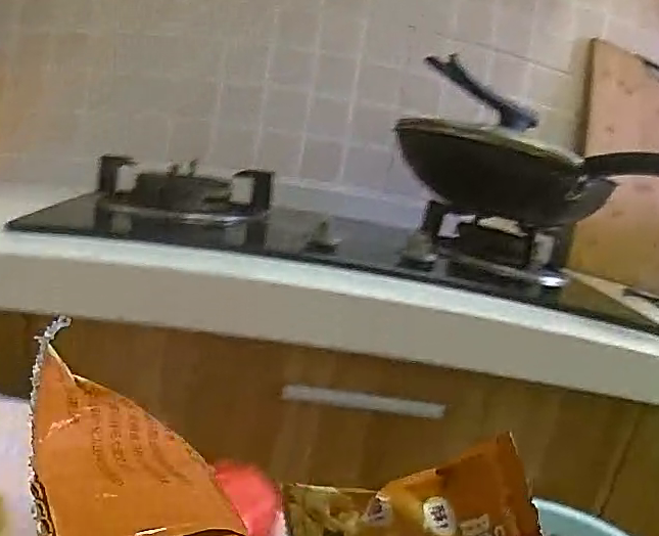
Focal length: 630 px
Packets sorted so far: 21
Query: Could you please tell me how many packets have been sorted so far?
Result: 21 packets
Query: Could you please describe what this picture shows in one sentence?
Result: A kitchen counter holds a black gas hob with a lidded dark pan on its right burner, with orange packets in the foreground and a tiled wall behind.
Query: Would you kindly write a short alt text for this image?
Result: A tilted view of a kitchen hob with a covered pan, seen above snack-like packets.
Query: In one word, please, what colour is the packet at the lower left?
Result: Orange
Query: Distance from camera to pixel (x=451, y=74): does it exceed 40 centimeters? Format: JSON
Result: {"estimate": true}
